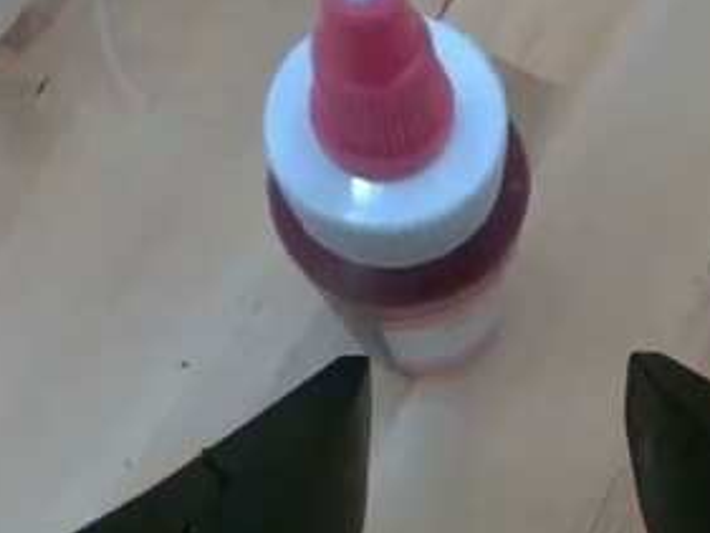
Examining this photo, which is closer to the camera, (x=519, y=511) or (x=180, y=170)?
(x=519, y=511)

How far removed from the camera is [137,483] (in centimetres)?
17.8

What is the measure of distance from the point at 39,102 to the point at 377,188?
141 mm

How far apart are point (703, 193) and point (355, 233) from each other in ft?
0.38

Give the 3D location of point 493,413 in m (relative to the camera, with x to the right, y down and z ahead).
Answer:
(0.030, 0.031, 0.172)

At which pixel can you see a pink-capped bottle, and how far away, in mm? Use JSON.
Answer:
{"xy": [387, 170], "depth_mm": 88}

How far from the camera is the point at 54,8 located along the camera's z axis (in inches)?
8.25

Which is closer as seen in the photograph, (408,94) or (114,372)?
(408,94)

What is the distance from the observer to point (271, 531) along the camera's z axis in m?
0.07

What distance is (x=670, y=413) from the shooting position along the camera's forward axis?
0.09 meters

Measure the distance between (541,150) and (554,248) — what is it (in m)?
0.02

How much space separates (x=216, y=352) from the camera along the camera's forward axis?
183 millimetres

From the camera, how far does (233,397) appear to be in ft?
0.59

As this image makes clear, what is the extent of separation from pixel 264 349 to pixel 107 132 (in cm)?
6.6

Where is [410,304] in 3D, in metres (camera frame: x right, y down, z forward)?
(0.007, 0.005, 0.107)

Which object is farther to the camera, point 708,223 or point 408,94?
point 708,223

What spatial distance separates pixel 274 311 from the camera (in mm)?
183

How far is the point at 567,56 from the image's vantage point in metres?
0.19
